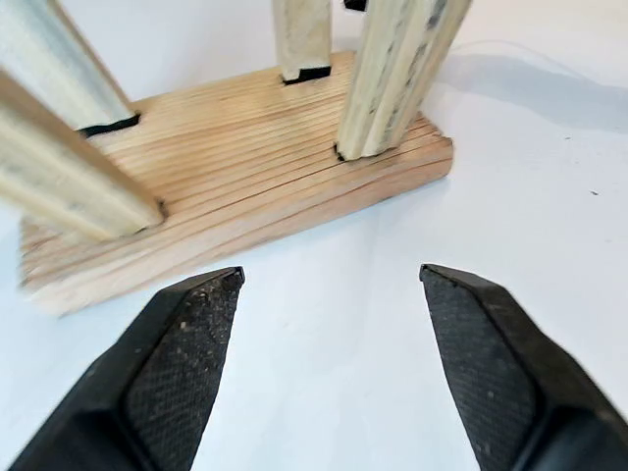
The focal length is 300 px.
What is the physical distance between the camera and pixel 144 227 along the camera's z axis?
163 millimetres

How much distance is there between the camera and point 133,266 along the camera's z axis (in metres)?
0.162

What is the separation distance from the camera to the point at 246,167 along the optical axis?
0.190m

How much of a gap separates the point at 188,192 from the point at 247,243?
0.046 meters

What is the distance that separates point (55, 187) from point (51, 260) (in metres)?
0.053

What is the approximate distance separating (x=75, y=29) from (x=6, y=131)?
0.388 ft

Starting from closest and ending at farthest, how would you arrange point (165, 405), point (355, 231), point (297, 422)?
1. point (165, 405)
2. point (297, 422)
3. point (355, 231)

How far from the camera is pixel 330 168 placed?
19.0cm

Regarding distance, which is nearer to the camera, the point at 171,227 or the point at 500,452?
the point at 500,452

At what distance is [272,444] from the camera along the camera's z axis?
131 mm

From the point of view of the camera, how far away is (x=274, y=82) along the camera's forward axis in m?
0.245

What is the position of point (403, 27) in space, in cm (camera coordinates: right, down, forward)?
(3.5, -9.7, 12.8)

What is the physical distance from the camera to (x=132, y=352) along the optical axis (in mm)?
56

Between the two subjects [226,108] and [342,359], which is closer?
[342,359]

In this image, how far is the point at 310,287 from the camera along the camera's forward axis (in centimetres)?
17.2

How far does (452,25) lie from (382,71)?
3.5 centimetres

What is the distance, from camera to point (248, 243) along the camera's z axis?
18.3 cm

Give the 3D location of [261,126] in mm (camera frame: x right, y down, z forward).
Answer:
(-44, -92, 213)

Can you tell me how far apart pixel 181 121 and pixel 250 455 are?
0.709 feet

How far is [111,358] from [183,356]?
0.044ft

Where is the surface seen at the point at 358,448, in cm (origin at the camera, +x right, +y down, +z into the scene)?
(1.6, 8.5, 13.0)

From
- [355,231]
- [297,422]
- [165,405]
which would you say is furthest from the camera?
[355,231]
